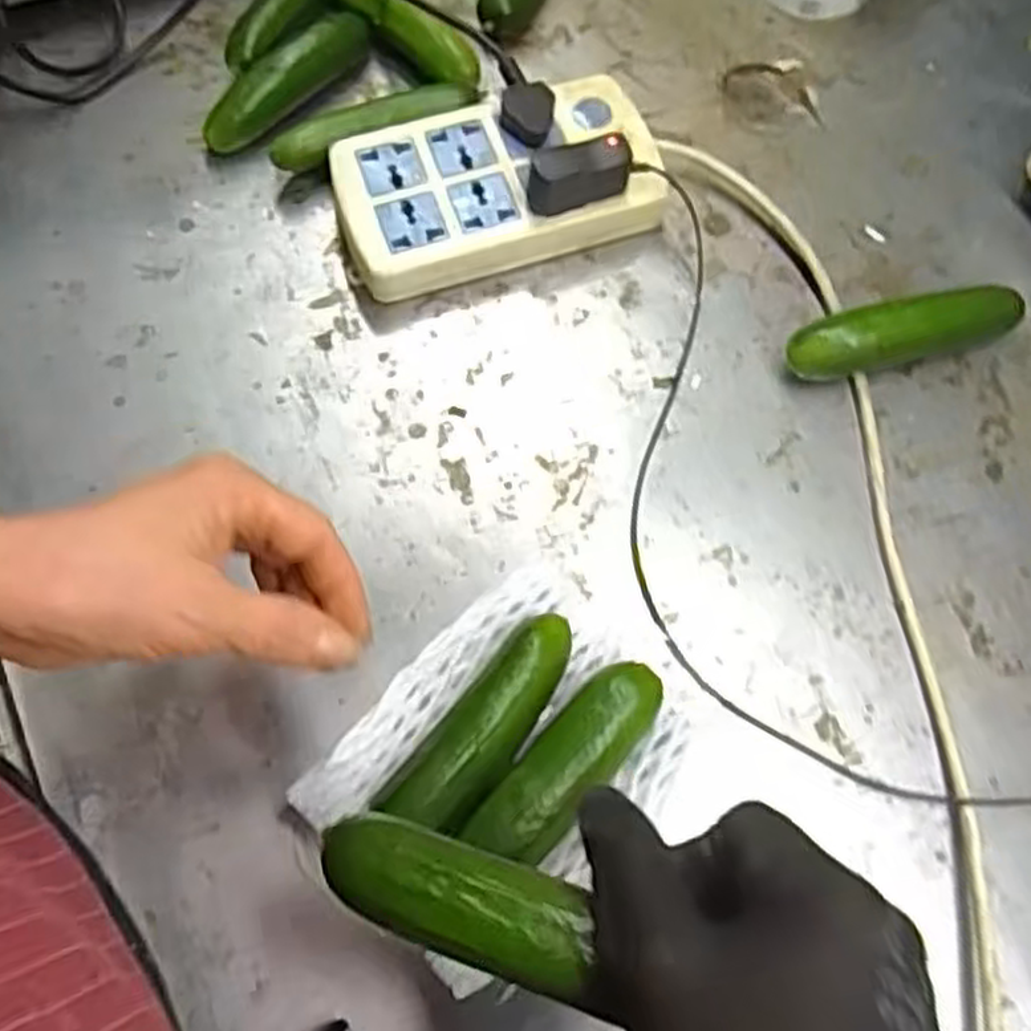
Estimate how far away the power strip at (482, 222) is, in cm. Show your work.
Edge pixels: (339, 231), (653, 139)
True size: about 19.2 cm
Size in pixels = sqrt((653 - 339)^2 + (231 - 139)^2) = 327 px
Focal length: about 940 px
Distance from the camera = focal length * true size / size in pixels = 940 * 19.2 / 327 = 55.2 cm
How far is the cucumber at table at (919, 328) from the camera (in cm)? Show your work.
Edge pixels: (783, 355), (1026, 312)
True size: about 13.4 cm
Size in pixels = sqrt((1026 - 783)^2 + (355 - 312)^2) = 247 px
Distance from the camera = focal length * true size / size in pixels = 940 * 13.4 / 247 = 51.0 cm
